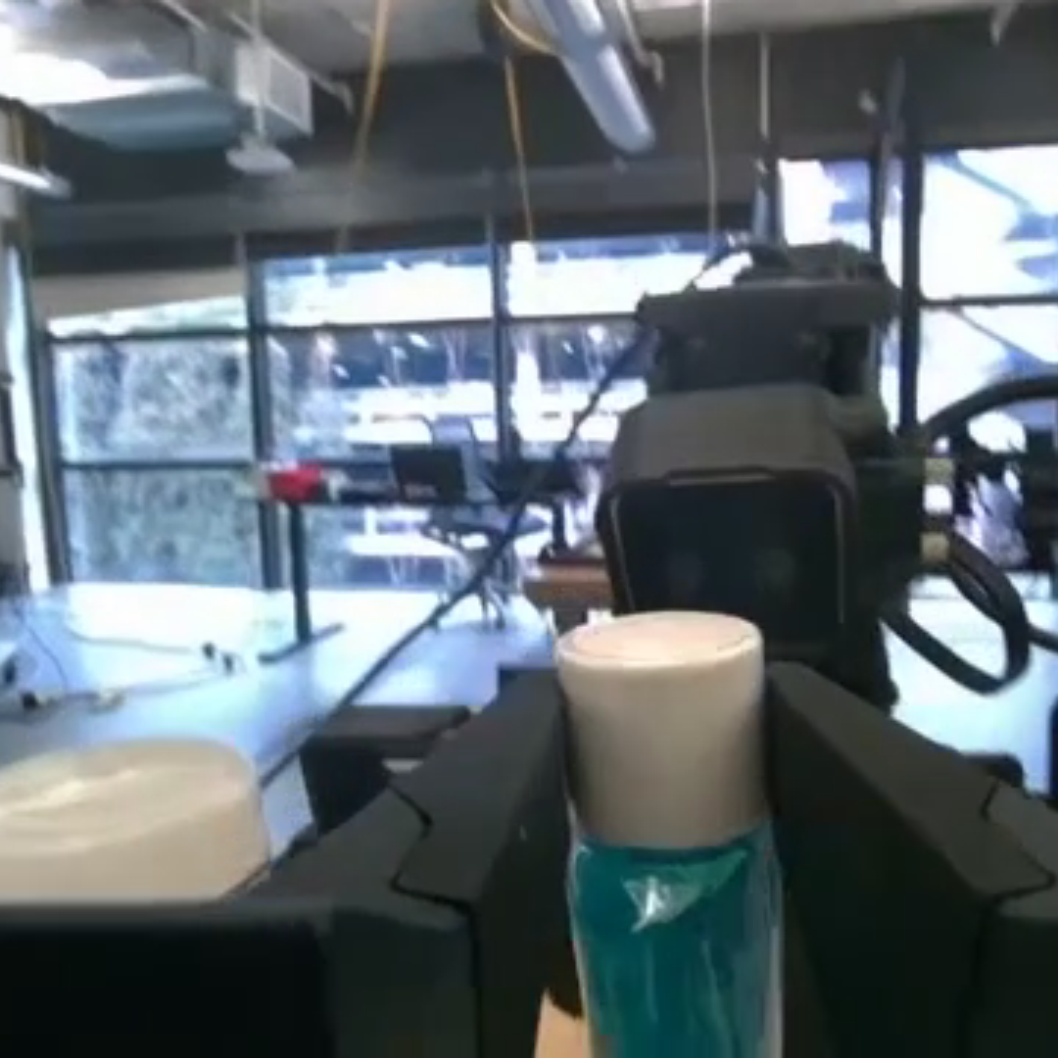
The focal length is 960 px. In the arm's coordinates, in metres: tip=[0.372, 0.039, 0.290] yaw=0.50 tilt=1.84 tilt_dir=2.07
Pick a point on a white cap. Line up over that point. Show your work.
White cap: pixel (656, 671)
Where the gripper would land: (670, 703)
Offset right in the picture ≈ -0.003 m
Offset up in the picture ≈ -0.016 m, after correcting for the viewing angle (in raw pixels, the point is above the landing spot)
Picture right, in the arm's axes = (cos(yaw), sin(yaw)) = (cos(0.50), sin(0.50)) = (0.878, 0.479)
Picture up, in the arm's axes = (-sin(yaw), cos(yaw)) = (-0.479, 0.878)
Move = offset right * picture right + offset up * picture up = -0.003 * (0.878, 0.479) + (-0.016) * (-0.479, 0.878) = (0.005, -0.015) m
Target = tip + move = (0.372, 0.039) + (0.005, -0.015) = (0.377, 0.024) m
Distance to move = sqrt(0.005^2 + (-0.015)^2) = 0.016 m
Lined up to begin with (within 0.02 m)? 0.016 < 0.02, so yes
